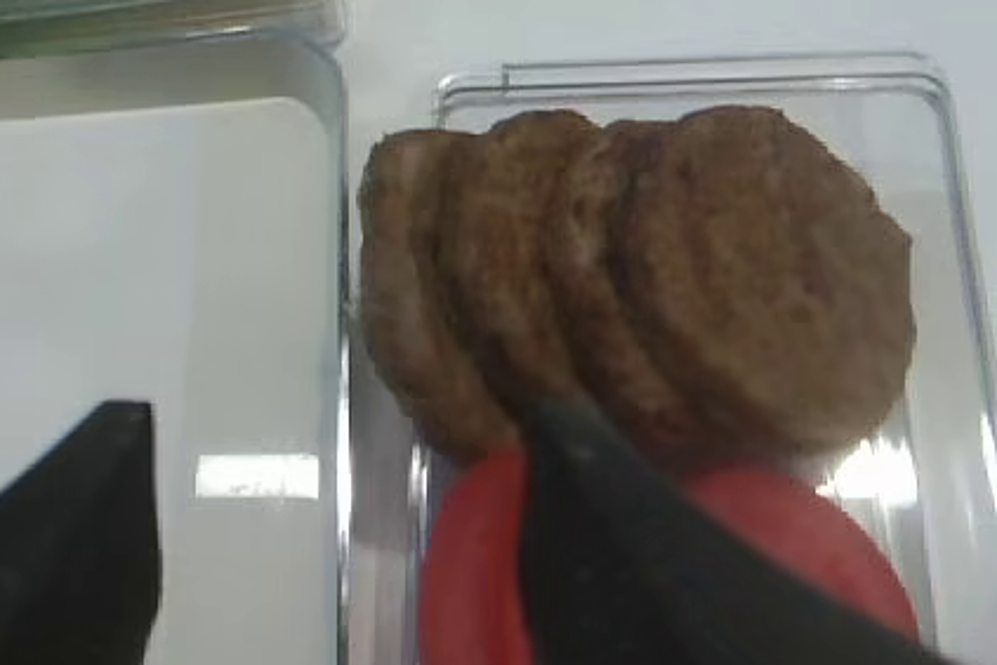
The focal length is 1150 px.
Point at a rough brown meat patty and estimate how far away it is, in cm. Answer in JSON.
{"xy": [423, 361], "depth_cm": 26.3}
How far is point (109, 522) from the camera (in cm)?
10.0
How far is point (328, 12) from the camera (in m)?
0.37
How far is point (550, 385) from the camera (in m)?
0.28
